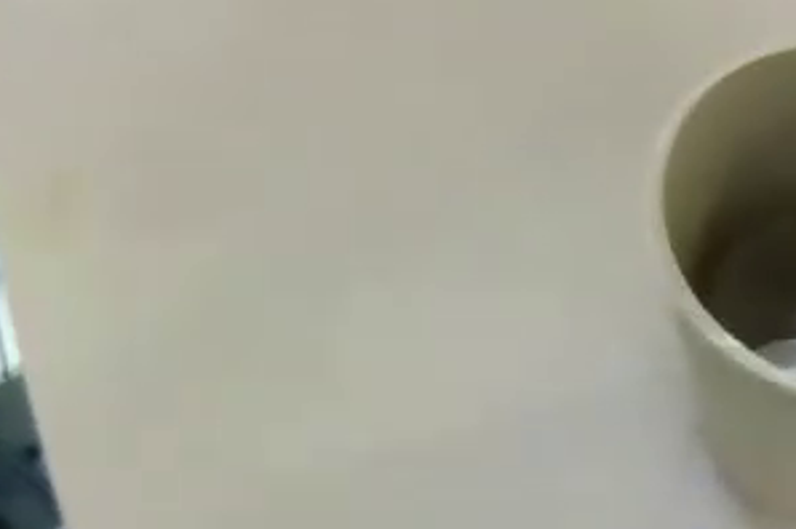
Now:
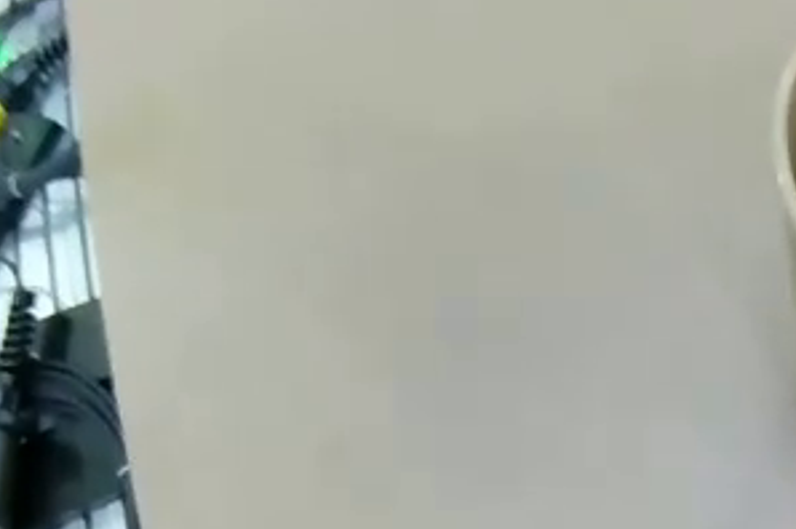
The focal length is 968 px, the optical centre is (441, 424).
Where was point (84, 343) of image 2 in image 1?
[3, 418]
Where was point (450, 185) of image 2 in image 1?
[344, 244]
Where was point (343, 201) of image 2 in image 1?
[245, 266]
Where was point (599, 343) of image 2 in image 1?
[495, 380]
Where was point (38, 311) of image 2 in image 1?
out of view
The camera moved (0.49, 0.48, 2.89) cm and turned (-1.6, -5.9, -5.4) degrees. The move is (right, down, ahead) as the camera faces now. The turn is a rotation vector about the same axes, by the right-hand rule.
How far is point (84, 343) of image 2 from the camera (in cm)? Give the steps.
Same point in image 1: (3, 418)
Lens distortion: too large to triangulate
Depth ≈ 57.8 cm
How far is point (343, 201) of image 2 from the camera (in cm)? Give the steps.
Same point in image 1: (245, 266)
Lens distortion: small
Without the rotation = (245, 266) rotated by (1.6, 5.9, 5.4) degrees = (363, 228)
Parallax in y = 228 - 201 = 27 px
Pixels from centre = 228 - 424 = -196 px
Depth = (focal length × move down - pixels from centre × move ahead) / parallax = (968 × 0.48 - (-196) × 2.89) / 27 = (464.64 - (-566.44)) / 27 = 1031.08 / 27 = 38.2 cm
